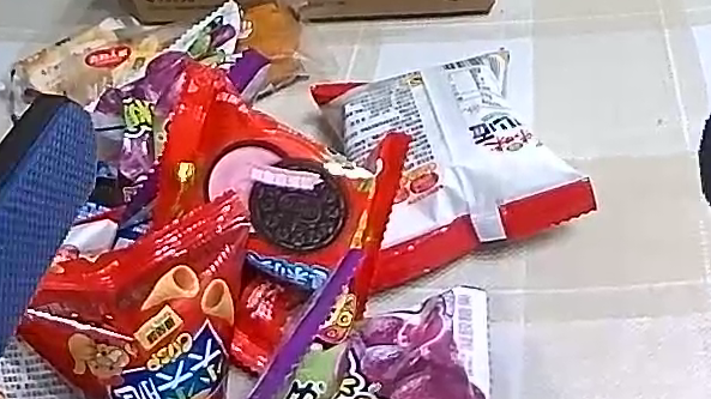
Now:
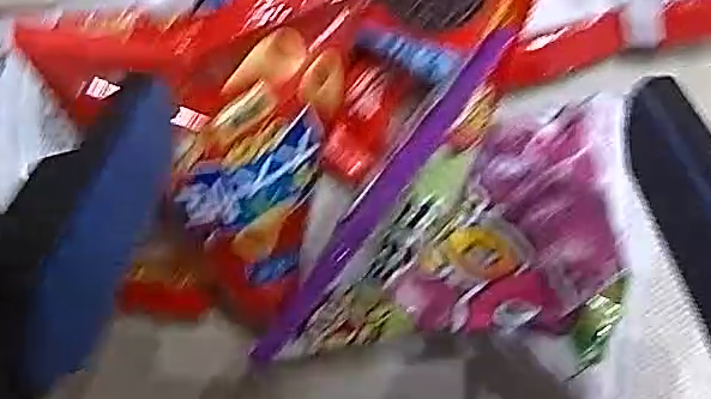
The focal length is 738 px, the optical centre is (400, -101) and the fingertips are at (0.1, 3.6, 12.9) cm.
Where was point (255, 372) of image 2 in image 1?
out of view
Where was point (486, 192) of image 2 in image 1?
[361, 374]
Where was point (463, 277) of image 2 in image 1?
out of view
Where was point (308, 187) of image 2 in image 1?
[219, 379]
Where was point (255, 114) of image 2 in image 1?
[167, 328]
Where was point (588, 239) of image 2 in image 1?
out of view
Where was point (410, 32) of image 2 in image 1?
[285, 257]
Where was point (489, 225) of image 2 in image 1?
out of view
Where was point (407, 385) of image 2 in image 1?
out of view
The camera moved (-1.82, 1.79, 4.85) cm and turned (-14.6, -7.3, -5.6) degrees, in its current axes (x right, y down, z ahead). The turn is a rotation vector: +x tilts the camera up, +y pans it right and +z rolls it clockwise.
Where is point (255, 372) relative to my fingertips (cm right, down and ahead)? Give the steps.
Match in image 1: out of view, so can't triangulate
Estimated depth ≈ 16.8 cm
Right of the camera ≈ -3.9 cm
Down from the camera ≈ 12.8 cm
Offset = (right, down, depth) - fingertips = (-3.9, 12.8, 16.8) - (0.1, 3.6, 12.9) = (-4.0, 9.2, 3.9) cm
Would the fingertips close on that exact spot? no
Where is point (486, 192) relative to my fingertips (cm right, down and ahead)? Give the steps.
Match in image 1: (361, 374)
Lens distortion: too large to triangulate
Estimated depth ≈ 17.6 cm
Right of the camera ≈ 2.2 cm
Down from the camera ≈ 7.4 cm
Offset = (right, down, depth) - fingertips = (2.2, 7.4, 17.6) - (0.1, 3.6, 12.9) = (2.1, 3.8, 4.7) cm
Would the fingertips close on that exact spot? no
